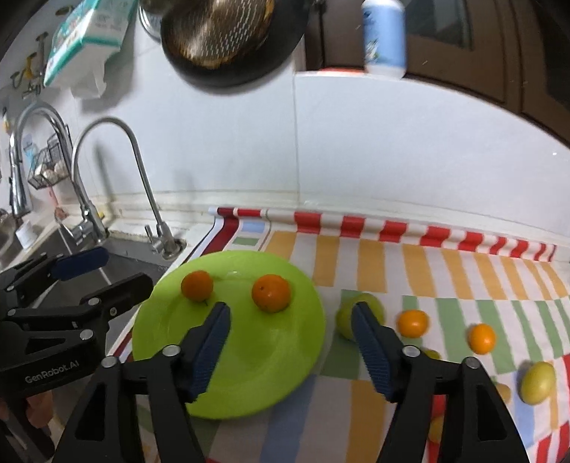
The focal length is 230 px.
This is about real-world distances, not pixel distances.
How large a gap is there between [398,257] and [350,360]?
178mm

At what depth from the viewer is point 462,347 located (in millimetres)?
174

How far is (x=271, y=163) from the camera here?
345 mm

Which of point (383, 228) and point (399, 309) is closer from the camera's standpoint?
point (399, 309)

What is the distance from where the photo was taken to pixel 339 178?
1.087 feet

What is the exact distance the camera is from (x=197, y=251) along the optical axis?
14.07 inches

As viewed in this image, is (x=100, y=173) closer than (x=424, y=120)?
No

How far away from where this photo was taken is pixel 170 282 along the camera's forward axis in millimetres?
271

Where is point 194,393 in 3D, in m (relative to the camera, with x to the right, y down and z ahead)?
(-0.031, 0.054, 0.059)

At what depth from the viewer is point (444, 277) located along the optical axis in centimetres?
26.5

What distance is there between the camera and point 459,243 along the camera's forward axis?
301 millimetres

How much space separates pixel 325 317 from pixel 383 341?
0.559 ft

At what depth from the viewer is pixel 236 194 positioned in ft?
1.288

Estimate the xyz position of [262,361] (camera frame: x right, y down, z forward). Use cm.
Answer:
(-2.2, 12.4, 19.3)

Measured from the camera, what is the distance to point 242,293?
10.62 inches

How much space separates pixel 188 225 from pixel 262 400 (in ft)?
1.173

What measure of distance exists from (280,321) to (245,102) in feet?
0.977

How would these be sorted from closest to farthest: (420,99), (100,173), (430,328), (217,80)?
(430,328) → (420,99) → (217,80) → (100,173)

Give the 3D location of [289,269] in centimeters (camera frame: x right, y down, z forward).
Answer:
(0.6, 4.6, 28.0)

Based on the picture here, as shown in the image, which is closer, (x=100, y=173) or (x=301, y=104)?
(x=301, y=104)

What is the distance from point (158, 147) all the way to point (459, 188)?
20.89 inches

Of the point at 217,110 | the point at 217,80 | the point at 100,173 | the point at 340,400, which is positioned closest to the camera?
the point at 340,400

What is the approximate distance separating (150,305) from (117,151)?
1.273ft
